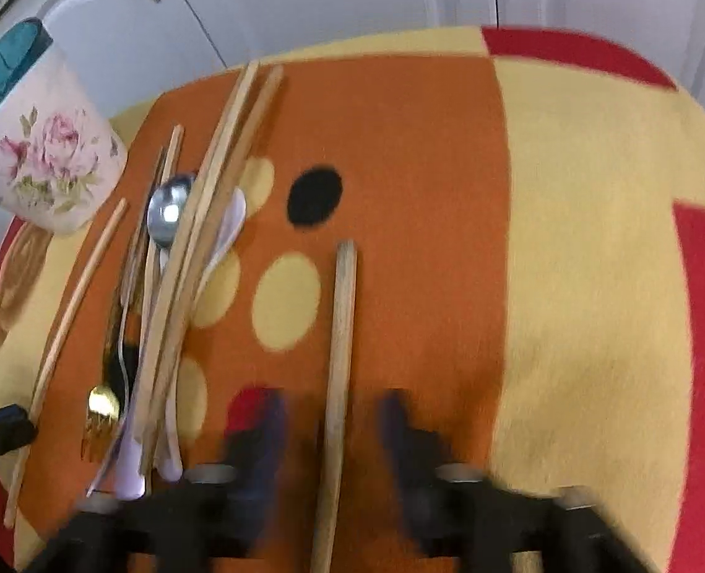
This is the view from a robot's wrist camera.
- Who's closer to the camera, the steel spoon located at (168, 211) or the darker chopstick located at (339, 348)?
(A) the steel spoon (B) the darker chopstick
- B
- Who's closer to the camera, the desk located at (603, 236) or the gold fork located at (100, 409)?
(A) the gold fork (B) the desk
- B
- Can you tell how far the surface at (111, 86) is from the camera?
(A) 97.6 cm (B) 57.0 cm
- B
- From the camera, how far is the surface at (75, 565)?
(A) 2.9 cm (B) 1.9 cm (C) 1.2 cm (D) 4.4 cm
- D
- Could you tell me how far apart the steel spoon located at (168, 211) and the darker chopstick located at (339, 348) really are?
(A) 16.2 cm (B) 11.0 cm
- B
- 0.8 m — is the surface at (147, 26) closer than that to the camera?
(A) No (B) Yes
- B
